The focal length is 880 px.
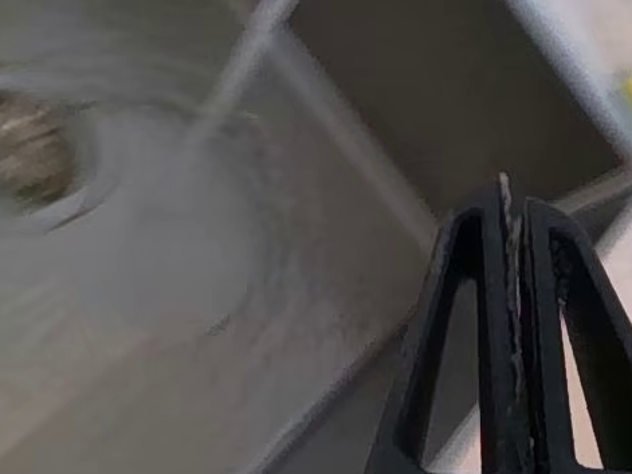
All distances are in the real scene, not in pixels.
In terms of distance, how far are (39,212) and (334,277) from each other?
0.229 m

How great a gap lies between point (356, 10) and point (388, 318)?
0.813 ft

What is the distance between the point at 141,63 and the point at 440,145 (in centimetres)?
24.2

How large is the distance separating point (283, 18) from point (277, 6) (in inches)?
0.46

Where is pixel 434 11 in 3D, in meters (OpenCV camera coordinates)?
(0.088, -0.165, 0.635)

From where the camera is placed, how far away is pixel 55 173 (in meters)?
0.629

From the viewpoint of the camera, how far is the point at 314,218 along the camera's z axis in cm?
72.3

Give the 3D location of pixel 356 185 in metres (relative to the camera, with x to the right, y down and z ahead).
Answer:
(0.037, -0.044, 0.755)

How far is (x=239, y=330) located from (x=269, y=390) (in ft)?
0.159

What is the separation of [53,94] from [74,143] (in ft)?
0.129

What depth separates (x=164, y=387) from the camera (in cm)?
60.8

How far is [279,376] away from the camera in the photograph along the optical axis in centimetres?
65.4

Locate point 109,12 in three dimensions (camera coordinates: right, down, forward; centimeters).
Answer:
(-15.7, -17.4, 70.1)

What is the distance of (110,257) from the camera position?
625 millimetres

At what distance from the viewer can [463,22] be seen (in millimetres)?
625

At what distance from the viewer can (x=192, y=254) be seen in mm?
658

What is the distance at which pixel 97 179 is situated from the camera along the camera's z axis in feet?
2.112

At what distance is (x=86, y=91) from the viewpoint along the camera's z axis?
0.666 metres
